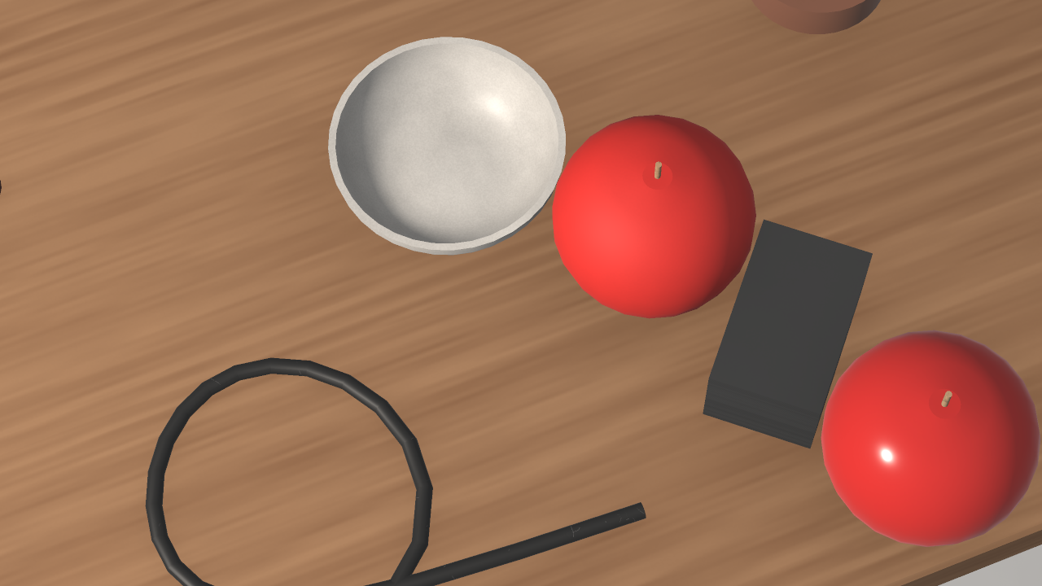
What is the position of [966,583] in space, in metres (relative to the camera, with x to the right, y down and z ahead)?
(0.337, 0.220, 1.890)

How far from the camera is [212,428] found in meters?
1.010

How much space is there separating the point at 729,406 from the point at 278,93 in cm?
24.0

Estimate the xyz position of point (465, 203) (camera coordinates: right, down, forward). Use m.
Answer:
(-0.023, -0.038, 1.044)

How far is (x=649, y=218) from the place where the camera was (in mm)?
965

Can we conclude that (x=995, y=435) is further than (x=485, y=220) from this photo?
No

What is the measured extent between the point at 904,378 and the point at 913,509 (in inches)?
1.94

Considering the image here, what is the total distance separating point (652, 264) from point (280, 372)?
16.1 cm

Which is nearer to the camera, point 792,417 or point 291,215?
point 792,417

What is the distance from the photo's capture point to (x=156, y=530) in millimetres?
987

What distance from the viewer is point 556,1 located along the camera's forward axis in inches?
42.73

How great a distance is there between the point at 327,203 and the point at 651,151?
0.152 m

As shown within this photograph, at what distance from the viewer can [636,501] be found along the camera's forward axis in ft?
3.269

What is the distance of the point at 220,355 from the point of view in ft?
3.355

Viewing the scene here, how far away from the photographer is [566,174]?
99.1cm

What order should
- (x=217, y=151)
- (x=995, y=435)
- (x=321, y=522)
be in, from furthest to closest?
1. (x=217, y=151)
2. (x=321, y=522)
3. (x=995, y=435)

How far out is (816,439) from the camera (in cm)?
100.6
